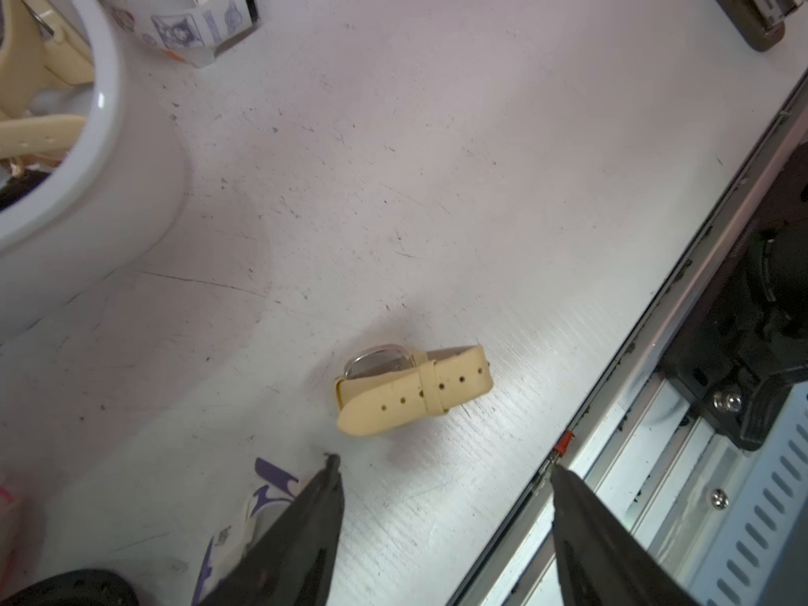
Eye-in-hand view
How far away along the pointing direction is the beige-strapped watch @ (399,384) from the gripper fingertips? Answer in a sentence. The fingertips would draw even with the beige-strapped watch @ (399,384) after a forward move of 28mm.
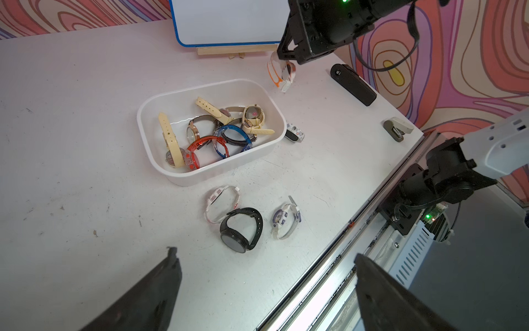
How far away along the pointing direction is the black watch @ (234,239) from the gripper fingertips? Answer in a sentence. The fingertips would draw even with the black watch @ (234,239) after a forward move of 125mm.
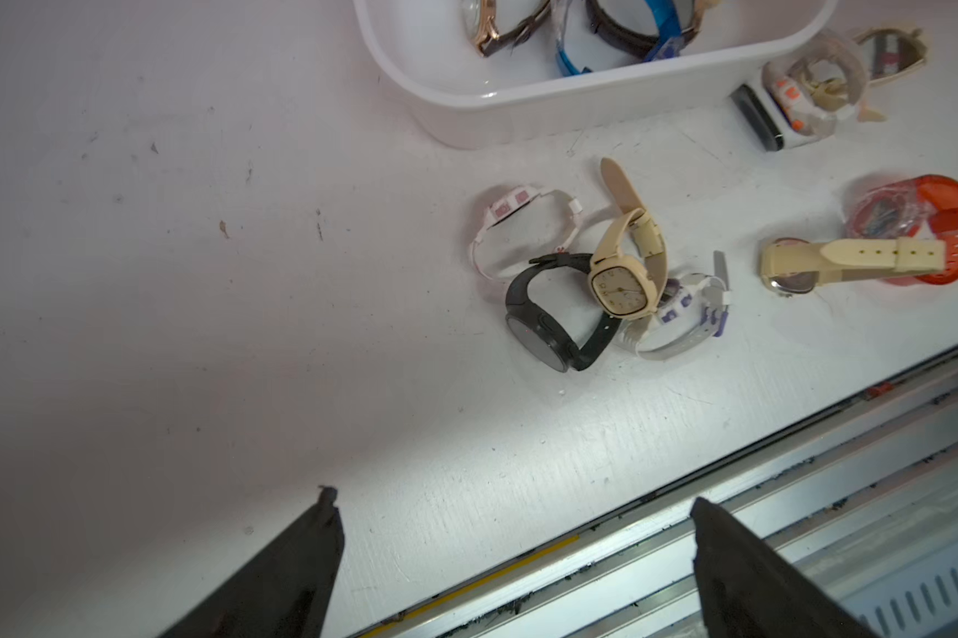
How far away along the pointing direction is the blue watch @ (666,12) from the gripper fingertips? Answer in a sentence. The fingertips would draw even with the blue watch @ (666,12) after a forward move of 211mm.
